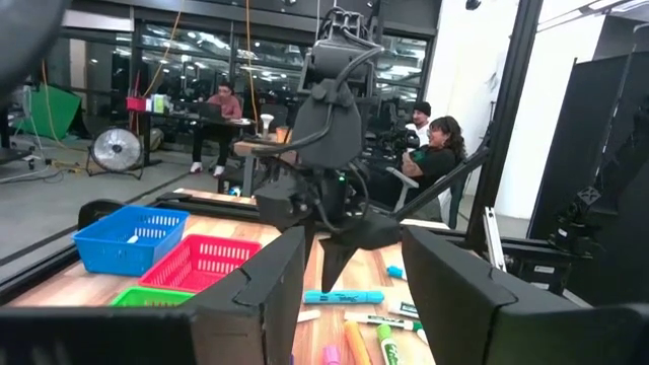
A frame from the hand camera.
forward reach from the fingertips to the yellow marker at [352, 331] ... 0.224 m.
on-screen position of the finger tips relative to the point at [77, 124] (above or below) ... Below.
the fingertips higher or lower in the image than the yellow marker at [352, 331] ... Higher.
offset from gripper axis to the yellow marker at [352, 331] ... Right: 0.021 m, then down: 0.252 m.
